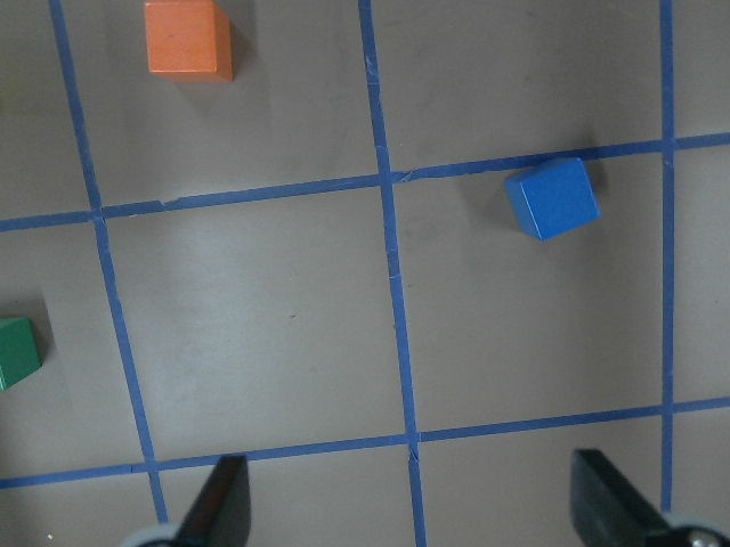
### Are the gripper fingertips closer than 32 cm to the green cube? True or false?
False.

